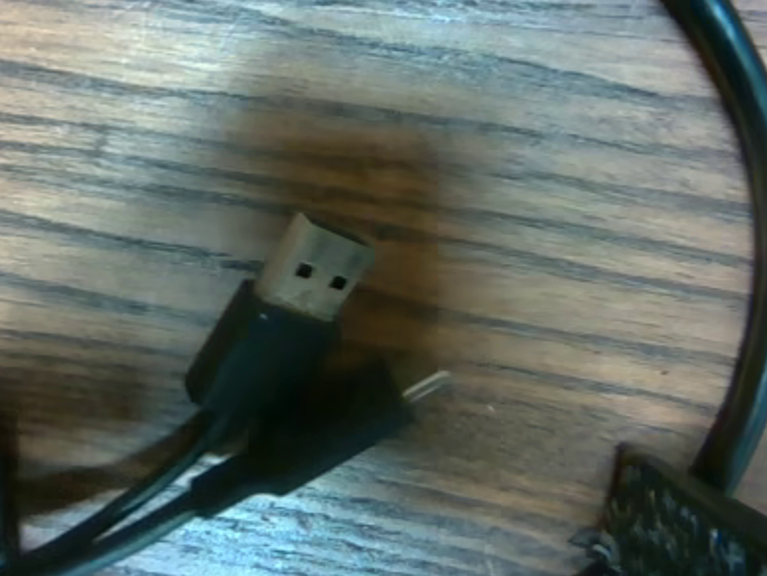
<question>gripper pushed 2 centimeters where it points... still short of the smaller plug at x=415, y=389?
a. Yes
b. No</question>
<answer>b.</answer>
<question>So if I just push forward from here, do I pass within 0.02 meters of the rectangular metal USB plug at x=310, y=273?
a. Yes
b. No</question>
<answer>b.</answer>
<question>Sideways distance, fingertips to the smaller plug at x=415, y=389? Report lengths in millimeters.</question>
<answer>right: 17 millimeters</answer>
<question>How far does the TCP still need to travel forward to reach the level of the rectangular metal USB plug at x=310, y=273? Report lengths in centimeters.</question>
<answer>0.8 centimeters</answer>
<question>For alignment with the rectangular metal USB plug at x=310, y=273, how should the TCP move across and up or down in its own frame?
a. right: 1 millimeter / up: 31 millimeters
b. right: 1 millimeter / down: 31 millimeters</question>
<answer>a.</answer>
